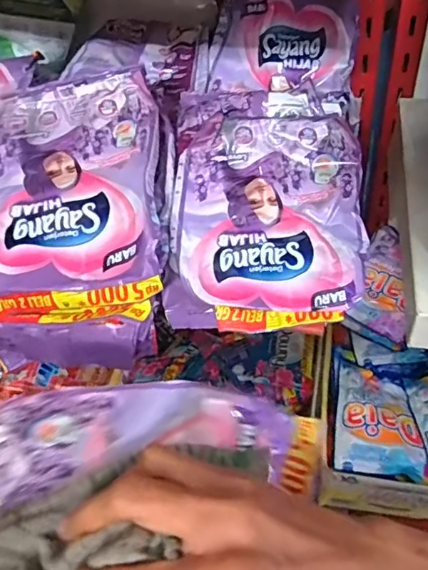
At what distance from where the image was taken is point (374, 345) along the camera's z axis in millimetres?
623

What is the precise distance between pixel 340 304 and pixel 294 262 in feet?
0.15

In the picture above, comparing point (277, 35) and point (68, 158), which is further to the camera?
point (277, 35)

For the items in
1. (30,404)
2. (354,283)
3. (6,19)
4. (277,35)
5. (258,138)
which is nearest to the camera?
(30,404)

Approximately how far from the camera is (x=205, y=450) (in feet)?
0.89

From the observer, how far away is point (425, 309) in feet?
1.23

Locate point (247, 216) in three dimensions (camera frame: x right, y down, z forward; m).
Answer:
(0.027, -0.054, 0.383)

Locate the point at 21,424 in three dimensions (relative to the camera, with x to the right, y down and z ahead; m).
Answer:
(-0.104, 0.075, 0.299)

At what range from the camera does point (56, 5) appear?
0.54 metres

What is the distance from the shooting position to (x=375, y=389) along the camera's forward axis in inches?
23.41

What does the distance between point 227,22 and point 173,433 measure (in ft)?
1.35

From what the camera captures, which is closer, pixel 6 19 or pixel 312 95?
pixel 312 95

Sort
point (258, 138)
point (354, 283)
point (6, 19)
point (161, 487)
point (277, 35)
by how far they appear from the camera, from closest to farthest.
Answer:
point (161, 487), point (354, 283), point (258, 138), point (277, 35), point (6, 19)

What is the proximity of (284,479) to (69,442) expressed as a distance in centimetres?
11.9

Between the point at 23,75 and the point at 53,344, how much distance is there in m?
0.26

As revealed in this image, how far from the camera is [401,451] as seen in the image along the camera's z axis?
20.55 inches

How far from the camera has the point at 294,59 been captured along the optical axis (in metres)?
0.46

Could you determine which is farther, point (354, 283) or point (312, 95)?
point (312, 95)

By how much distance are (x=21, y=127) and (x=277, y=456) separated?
12.85 inches

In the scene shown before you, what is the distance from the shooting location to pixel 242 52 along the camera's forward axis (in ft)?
1.62

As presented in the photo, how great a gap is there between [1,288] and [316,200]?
23.2cm

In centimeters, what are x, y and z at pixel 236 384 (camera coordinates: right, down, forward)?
(3.0, 11.6, 61.5)

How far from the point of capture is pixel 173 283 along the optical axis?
0.39 metres
